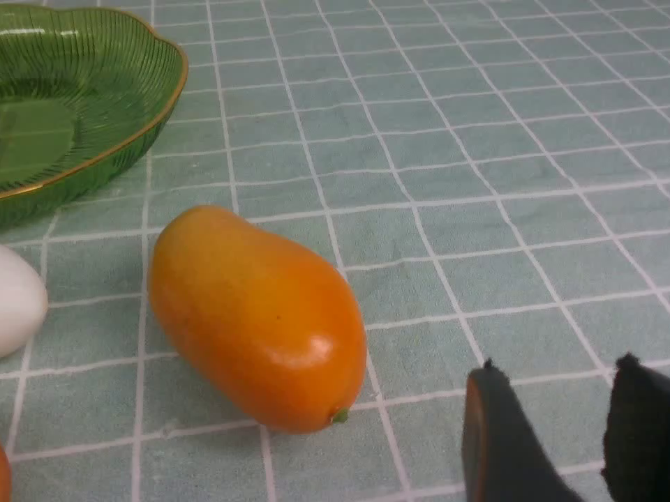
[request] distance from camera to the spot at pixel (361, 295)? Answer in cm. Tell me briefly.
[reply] The z-distance from the camera to the spot at pixel (361, 295) is 30.1 centimetres.
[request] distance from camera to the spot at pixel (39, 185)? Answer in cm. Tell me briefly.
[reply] The z-distance from the camera to the spot at pixel (39, 185) is 30.5 centimetres.
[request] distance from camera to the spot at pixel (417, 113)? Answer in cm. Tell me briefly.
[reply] The z-distance from the camera to the spot at pixel (417, 113) is 42.7 centimetres.
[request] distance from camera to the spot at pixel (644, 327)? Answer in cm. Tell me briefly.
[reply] The z-distance from the camera to the spot at pixel (644, 327) is 29.3 centimetres.
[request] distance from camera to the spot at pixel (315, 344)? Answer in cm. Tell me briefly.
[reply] The z-distance from the camera to the spot at pixel (315, 344) is 20.6 centimetres.
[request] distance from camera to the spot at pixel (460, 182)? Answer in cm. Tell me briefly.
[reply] The z-distance from the camera to the spot at pixel (460, 182) is 37.0 centimetres.
